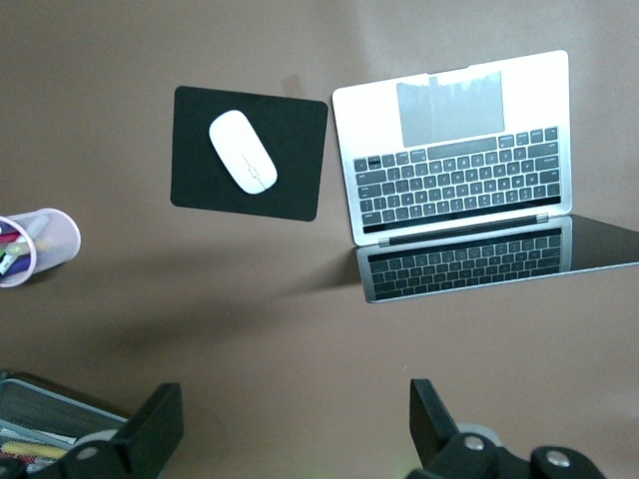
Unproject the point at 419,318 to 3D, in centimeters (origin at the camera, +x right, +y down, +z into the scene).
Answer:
(14.2, 11.0, 56.7)

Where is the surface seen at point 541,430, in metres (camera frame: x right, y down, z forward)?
(0.342, 0.292, 0.599)

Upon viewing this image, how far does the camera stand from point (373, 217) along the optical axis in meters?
0.532

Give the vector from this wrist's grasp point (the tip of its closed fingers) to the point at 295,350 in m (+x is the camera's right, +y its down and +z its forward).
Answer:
(-0.031, 0.099, 0.418)

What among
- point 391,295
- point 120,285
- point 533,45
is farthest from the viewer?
point 120,285

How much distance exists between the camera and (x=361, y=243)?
54.1cm

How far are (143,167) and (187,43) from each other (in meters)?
0.174

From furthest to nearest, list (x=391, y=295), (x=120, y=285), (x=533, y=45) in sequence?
(x=120, y=285) → (x=533, y=45) → (x=391, y=295)

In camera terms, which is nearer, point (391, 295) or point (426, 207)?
point (391, 295)

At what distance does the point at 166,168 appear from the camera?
0.532m

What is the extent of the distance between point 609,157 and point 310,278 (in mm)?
437

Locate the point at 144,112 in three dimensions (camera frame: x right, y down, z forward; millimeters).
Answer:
(-240, -177, 518)

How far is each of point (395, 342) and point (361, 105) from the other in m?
0.341

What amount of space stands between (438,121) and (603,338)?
40.3 centimetres

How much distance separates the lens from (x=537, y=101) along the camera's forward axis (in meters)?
0.494

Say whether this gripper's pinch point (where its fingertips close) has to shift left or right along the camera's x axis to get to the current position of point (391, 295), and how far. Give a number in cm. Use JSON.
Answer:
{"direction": "right", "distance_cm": 7.6}

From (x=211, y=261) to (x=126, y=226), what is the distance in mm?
131

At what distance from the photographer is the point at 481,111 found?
49.9 cm

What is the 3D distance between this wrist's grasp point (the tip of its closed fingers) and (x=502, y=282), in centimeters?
25.4

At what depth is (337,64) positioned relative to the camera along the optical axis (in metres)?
0.499

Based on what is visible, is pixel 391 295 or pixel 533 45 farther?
pixel 533 45

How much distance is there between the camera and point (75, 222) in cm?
55.2

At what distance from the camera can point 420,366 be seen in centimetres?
58.2

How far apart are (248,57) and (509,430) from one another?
2.196 ft

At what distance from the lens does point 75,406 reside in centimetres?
57.7

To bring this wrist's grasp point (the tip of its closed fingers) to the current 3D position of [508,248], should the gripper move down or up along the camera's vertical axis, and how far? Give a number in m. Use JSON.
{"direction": "up", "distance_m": 0.056}

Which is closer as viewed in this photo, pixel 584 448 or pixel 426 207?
pixel 426 207
